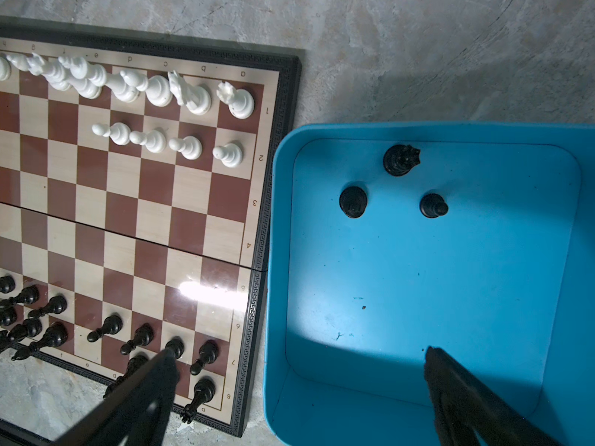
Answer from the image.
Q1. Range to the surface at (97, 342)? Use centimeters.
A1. The camera is 23.6 cm from the surface at (97, 342).

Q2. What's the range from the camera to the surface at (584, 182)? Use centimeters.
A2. 15.2 cm, roughly.

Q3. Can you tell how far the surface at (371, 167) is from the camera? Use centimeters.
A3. Maybe 17.7 cm.

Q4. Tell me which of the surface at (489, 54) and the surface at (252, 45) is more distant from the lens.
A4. My answer is the surface at (252, 45).

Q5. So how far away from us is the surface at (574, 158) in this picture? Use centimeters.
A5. Depth: 15.3 cm.

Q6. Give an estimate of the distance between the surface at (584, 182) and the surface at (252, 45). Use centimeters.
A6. Roughly 23.4 cm in a straight line.

